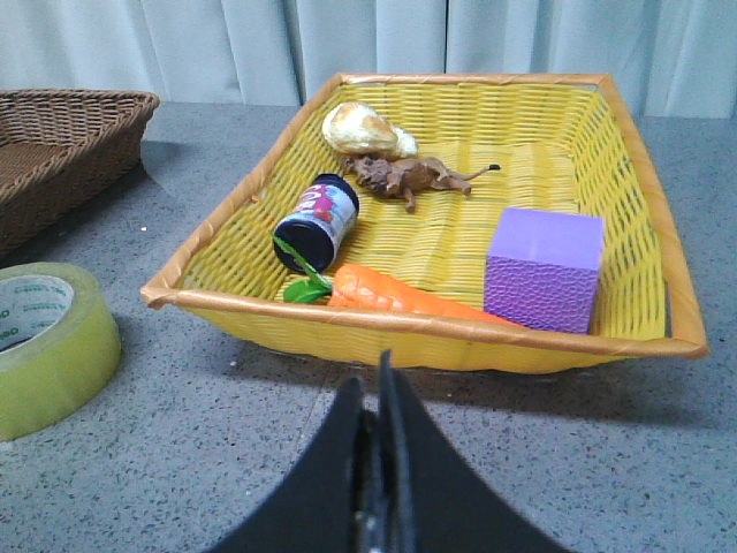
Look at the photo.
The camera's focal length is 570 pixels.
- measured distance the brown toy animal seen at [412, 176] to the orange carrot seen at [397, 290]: 0.186 m.
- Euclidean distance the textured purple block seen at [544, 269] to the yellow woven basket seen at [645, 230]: 0.090 m.
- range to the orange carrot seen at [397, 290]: 0.343 m.
